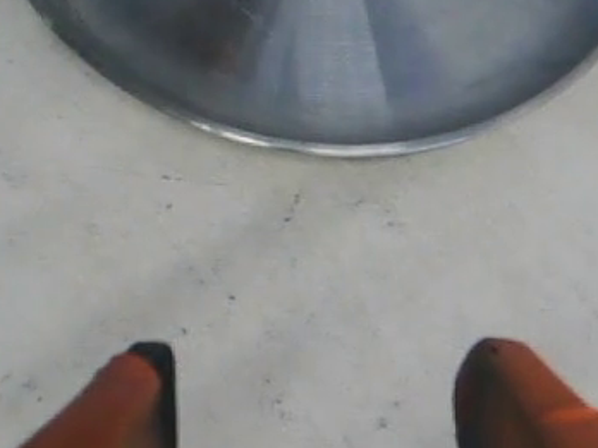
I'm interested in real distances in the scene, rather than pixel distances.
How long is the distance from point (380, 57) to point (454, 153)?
0.046 m

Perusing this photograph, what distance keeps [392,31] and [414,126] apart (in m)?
0.044

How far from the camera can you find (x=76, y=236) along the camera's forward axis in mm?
291

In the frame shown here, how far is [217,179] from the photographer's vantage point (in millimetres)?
300

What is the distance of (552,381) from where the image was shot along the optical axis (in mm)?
103

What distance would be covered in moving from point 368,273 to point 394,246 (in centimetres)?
1.4

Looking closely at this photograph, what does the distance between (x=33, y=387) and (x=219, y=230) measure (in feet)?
0.251

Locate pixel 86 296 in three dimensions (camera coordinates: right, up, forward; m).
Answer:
(-0.070, -0.024, 0.285)

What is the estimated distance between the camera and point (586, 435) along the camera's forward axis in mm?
90

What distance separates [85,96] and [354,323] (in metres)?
0.127

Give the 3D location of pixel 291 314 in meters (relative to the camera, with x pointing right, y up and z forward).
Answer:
(-0.003, -0.030, 0.284)

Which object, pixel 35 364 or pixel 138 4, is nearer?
pixel 35 364

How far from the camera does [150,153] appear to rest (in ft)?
0.992

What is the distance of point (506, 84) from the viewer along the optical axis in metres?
0.310

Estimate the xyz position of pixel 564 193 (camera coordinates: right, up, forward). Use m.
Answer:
(0.096, 0.011, 0.302)

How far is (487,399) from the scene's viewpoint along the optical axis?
110mm

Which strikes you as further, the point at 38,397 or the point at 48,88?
the point at 48,88

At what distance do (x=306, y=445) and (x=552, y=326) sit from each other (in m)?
0.091

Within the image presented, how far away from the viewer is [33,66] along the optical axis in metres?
0.312

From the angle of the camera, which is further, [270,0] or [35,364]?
[270,0]

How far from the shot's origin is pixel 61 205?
0.295m
